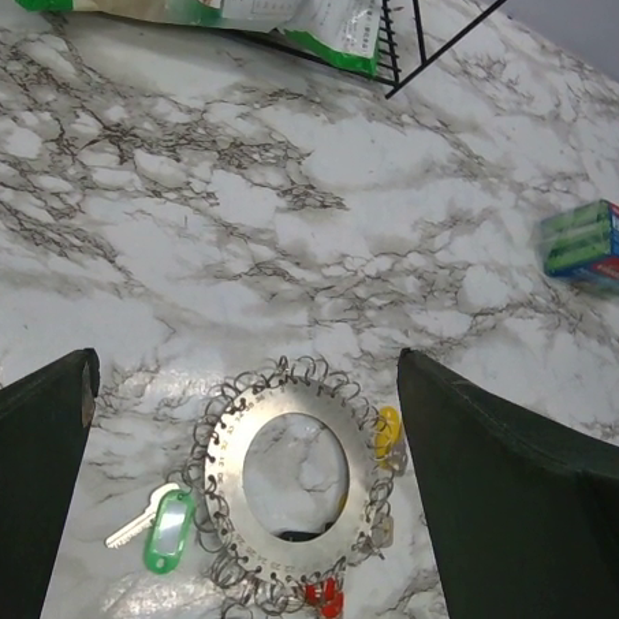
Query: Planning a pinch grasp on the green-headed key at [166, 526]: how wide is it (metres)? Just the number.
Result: 0.025
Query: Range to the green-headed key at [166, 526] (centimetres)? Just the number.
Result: 32.9
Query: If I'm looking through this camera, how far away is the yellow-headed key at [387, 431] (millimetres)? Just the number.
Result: 424
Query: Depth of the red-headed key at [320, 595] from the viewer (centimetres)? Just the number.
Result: 36.3
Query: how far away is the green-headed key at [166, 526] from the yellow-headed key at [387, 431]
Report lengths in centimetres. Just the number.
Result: 18.8
